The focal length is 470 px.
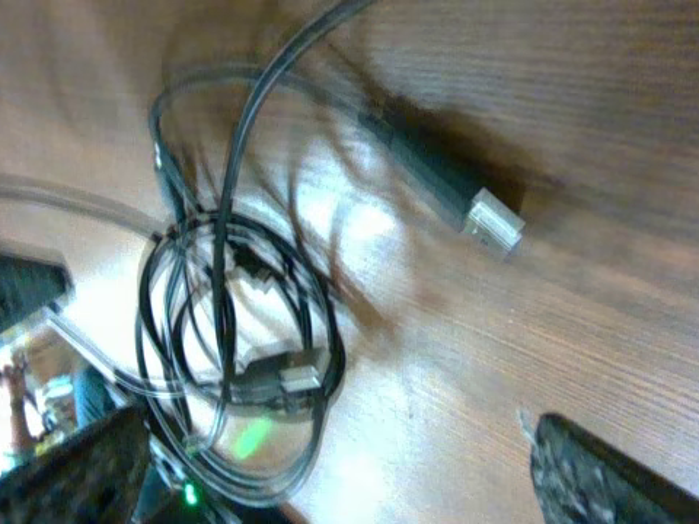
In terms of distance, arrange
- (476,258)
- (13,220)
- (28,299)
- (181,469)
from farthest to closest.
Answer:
(13,220), (181,469), (28,299), (476,258)

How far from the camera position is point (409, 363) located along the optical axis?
172 millimetres

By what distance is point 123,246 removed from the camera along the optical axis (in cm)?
31.9

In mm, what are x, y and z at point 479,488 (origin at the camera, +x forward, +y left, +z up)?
(184, -51, -88)

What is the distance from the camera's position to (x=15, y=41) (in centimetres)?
26.1

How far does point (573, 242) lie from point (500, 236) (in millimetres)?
16

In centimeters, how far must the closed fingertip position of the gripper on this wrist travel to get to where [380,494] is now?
17.7

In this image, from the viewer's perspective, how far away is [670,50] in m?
0.079

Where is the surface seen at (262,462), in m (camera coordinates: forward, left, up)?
(0.359, 0.066, -0.153)

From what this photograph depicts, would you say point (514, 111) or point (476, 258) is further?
point (476, 258)

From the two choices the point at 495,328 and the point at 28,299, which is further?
the point at 28,299

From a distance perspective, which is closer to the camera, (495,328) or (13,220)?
(495,328)

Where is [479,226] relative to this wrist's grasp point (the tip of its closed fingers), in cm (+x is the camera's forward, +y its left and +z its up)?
(1.9, -3.3, 4.3)

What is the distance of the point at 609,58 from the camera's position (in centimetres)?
8.5

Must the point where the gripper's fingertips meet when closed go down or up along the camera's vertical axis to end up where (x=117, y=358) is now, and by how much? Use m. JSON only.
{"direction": "down", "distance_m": 0.076}

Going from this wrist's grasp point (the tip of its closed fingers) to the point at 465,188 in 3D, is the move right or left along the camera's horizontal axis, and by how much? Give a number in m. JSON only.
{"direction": "right", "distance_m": 0.028}

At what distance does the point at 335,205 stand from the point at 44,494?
11.1 cm

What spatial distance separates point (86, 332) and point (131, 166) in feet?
1.362

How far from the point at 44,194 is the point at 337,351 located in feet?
1.069

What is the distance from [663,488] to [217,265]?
16.9 centimetres

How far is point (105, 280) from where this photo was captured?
0.393 metres

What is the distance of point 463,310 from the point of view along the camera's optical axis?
0.141 meters

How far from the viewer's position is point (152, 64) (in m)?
0.184

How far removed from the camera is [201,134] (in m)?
0.186

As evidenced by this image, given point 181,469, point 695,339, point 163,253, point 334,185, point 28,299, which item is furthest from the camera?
point 181,469

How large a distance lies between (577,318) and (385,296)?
2.48 inches

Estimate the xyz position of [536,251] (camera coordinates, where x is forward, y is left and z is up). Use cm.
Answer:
(11.5, -4.5, 0.3)
